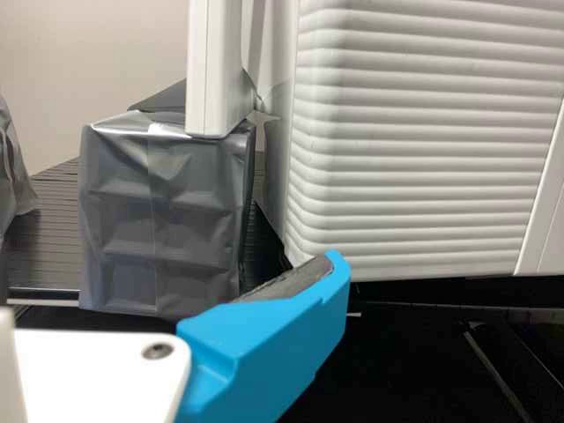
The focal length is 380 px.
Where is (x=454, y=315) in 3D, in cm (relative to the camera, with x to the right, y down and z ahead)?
(11.8, 7.1, 26.6)

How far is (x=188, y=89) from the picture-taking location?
0.185 metres

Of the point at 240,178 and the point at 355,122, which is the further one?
the point at 240,178

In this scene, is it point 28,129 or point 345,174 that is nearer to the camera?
point 345,174

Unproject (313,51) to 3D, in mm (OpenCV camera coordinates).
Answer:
(14, -73, 175)

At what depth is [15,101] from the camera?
70.8cm

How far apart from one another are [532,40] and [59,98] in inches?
29.19

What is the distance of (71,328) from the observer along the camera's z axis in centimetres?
25.8

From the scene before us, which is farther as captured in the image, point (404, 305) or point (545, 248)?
point (404, 305)

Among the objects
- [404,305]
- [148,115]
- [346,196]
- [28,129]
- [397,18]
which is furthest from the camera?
[28,129]

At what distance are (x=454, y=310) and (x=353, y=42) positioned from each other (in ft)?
0.623

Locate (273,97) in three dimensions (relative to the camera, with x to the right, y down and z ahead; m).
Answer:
(-0.005, -0.076, 0.254)

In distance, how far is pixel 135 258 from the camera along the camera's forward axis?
0.220 metres

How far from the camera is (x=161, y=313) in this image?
0.233 metres

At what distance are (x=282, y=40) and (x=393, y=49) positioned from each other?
0.254 feet

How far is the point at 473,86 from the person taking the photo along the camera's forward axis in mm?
178

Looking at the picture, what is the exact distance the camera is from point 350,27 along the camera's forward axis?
0.166 meters

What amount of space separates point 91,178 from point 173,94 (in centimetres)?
8.0

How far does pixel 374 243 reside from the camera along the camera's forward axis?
0.652 feet

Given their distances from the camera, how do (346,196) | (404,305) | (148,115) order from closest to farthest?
(346,196)
(148,115)
(404,305)

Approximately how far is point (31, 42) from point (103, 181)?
638mm

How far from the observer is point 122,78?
0.678m

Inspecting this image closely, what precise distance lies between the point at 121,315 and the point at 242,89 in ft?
0.538
